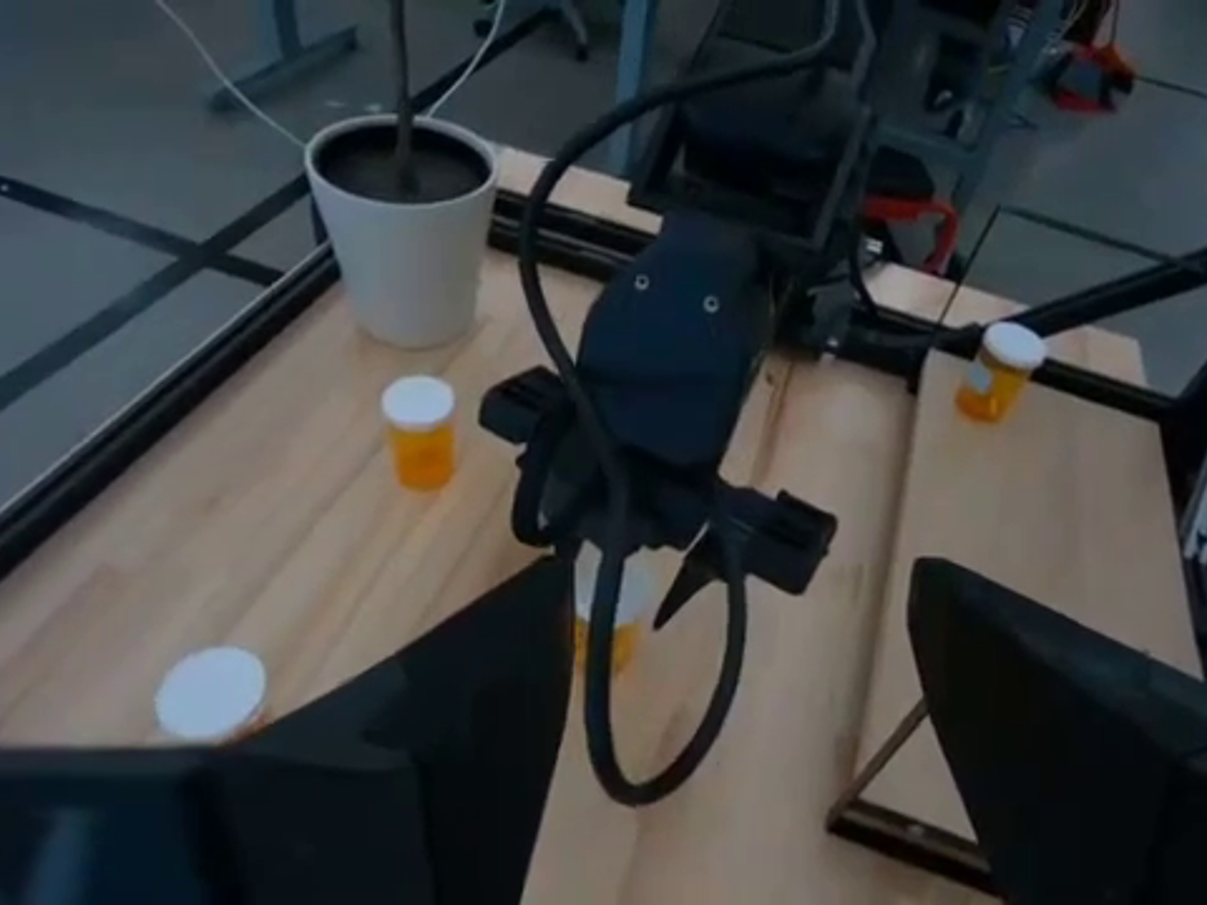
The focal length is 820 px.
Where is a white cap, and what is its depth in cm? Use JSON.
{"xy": [209, 695], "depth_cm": 37.1}
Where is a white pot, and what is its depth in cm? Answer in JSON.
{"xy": [411, 247], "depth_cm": 57.4}
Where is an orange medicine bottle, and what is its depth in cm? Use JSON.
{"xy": [1009, 355], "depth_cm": 59.6}
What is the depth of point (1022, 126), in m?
3.517
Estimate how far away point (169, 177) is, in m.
2.275
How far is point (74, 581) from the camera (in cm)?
46.7
